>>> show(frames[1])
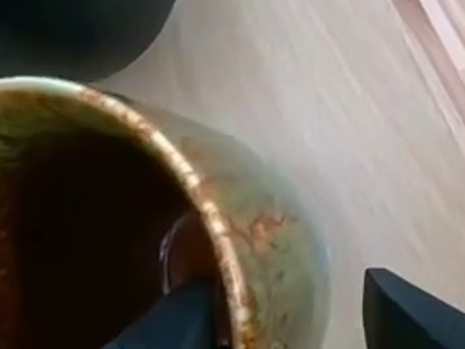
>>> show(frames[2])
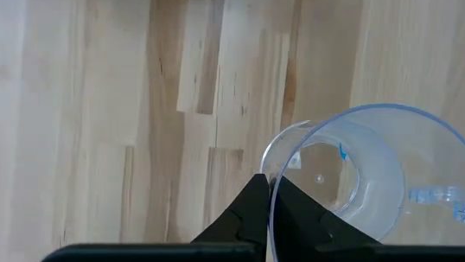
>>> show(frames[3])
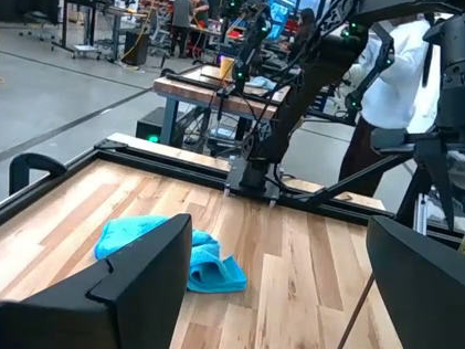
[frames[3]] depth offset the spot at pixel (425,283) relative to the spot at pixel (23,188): -57.2 cm
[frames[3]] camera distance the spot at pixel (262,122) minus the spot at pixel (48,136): -221.7 cm
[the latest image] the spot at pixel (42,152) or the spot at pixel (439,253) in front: The spot at pixel (439,253)
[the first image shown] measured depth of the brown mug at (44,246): 14.6 cm
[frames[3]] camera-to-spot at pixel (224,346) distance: 44.7 cm
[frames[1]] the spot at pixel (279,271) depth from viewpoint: 10.1 cm
